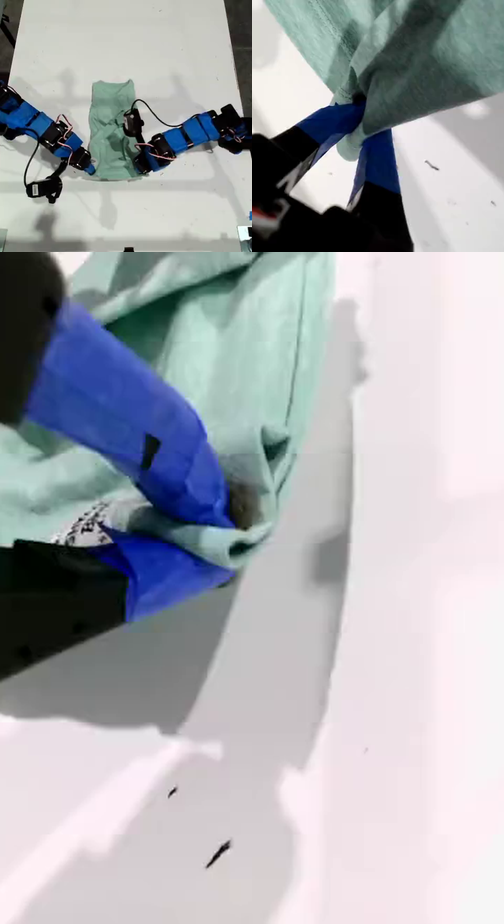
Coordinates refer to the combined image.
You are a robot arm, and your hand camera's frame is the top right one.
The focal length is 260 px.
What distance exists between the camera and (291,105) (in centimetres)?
25.5

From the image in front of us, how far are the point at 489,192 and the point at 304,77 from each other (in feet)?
0.550

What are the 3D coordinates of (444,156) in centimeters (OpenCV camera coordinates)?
(4.4, 2.0, 17.2)

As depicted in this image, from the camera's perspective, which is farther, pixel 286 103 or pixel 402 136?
pixel 286 103

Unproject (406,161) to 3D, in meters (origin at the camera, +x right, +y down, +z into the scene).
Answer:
(0.021, 0.027, 0.193)

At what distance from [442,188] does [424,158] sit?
1.04 inches

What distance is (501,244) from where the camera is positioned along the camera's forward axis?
184mm

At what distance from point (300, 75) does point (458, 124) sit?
142mm

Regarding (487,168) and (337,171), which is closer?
(487,168)

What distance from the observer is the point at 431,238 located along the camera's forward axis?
0.727ft

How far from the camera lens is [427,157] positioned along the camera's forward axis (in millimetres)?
180

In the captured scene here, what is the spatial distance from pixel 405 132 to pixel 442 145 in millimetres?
27

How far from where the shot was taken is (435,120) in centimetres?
16.4

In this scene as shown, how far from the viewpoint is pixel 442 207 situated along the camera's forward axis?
0.644 feet

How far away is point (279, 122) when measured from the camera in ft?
0.941

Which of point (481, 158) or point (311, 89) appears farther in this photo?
point (311, 89)

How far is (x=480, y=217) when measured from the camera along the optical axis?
0.594 ft
